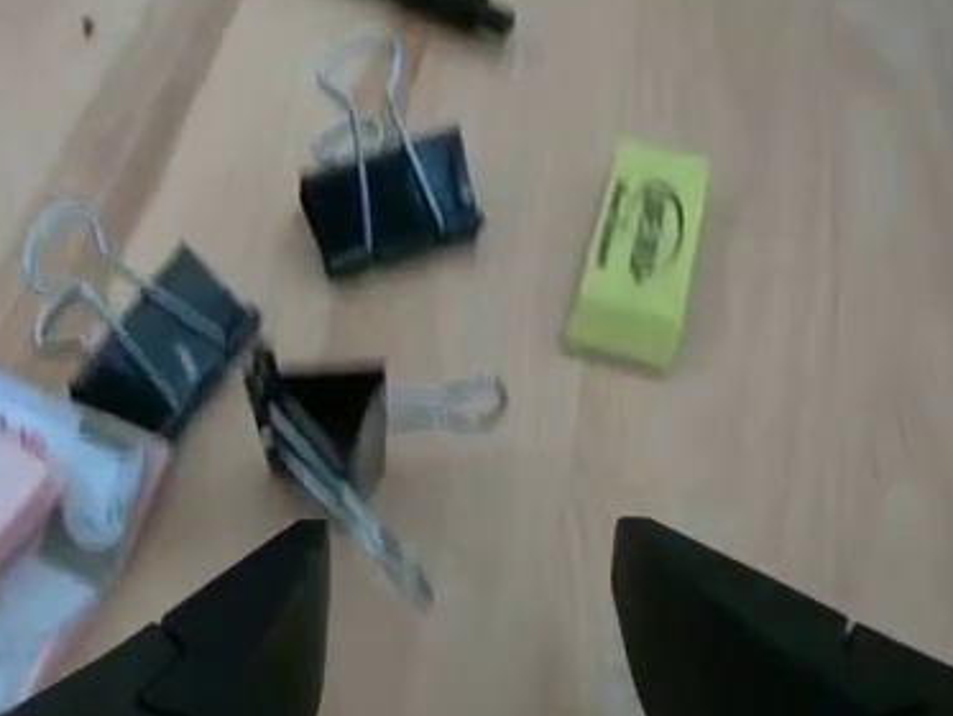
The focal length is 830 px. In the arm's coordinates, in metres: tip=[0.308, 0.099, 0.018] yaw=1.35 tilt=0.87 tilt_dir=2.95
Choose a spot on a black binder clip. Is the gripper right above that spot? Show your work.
Black binder clip: at (389, 198)
Spot straight below the gripper: (459, 613)
Offset right in the picture ≈ -0.011 m
Offset up in the picture ≈ 0.077 m
Picture right, in the arm's axes = (cos(yaw), sin(yaw)) = (cos(1.35), sin(1.35)) = (0.219, 0.976)
Picture up, in the arm's axes = (-sin(yaw), cos(yaw)) = (-0.976, 0.219)
Move = offset right · picture right + offset up · picture up = -0.011 · (0.219, 0.976) + 0.077 · (-0.976, 0.219) = (-0.078, 0.006) m
Goal = tip + move = (0.308, 0.099) + (-0.078, 0.006) = (0.230, 0.105) m
Distance to move = √((-0.078)² + 0.006²) = 0.078 m
Lined up (within 0.02 m)? 0.078 ≥ 0.02, so no
